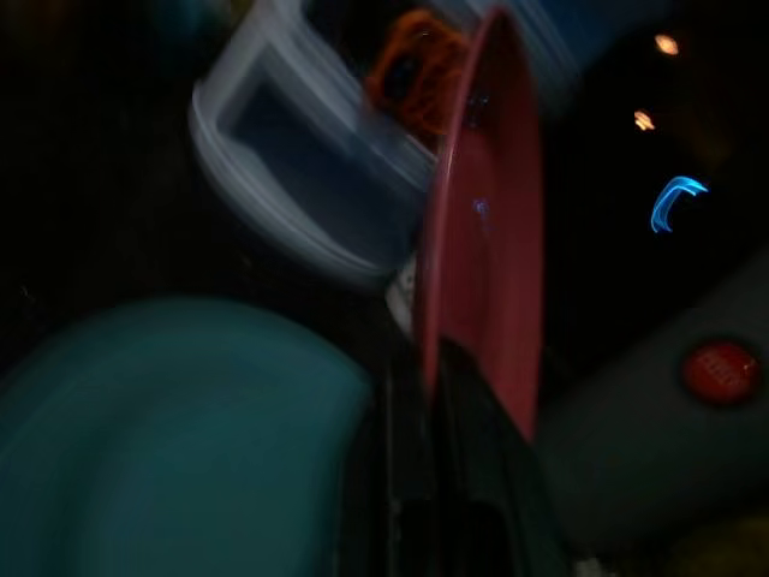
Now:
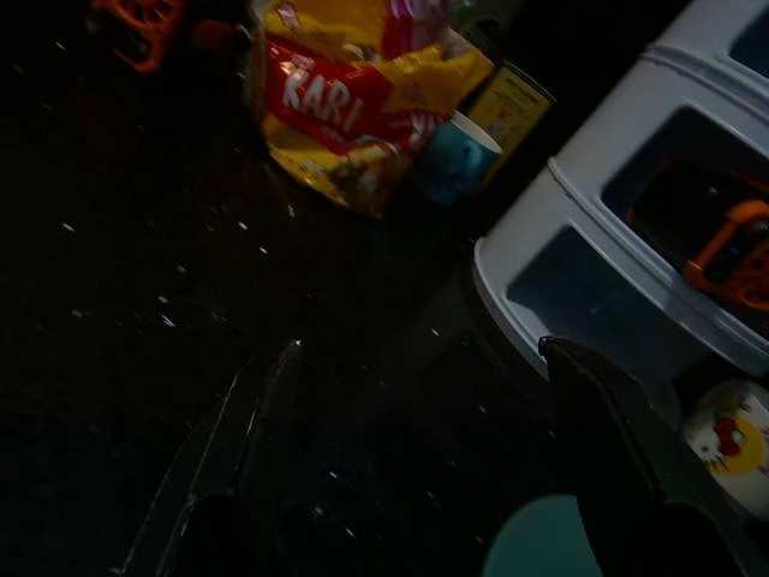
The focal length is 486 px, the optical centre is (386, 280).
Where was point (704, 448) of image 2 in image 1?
[412, 273]
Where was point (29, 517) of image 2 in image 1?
out of view
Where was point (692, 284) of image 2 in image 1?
[377, 103]
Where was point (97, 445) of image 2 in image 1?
out of view
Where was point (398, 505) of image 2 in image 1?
out of view
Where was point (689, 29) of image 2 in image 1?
out of view
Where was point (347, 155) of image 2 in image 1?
out of view
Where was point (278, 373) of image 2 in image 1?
on the gripper
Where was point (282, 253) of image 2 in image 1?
out of view
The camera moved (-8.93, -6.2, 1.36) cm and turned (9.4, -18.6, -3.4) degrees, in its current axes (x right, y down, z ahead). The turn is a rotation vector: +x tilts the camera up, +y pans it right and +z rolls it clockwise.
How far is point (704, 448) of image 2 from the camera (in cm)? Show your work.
In image 1: (412, 273)
Lens distortion: small
Without the rotation = (412, 273) rotated by (-9.4, 18.6, 3.4) degrees = (579, 363)
Parallax in x = 579 - 704 = -125 px
Pixels from centre = 579 - 386 = 193 px
Depth = (focal length * move right - pixels from centre * move ahead) / parallax = (486 * (-8.93) - 193 * 1.36) / (-125) = (-4339.98 - 262.48) / (-125) = -4602.46 / (-125) = 36.8 cm
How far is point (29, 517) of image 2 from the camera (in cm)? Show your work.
In image 1: out of view, so can't triangulate
Depth: about 12.5 cm
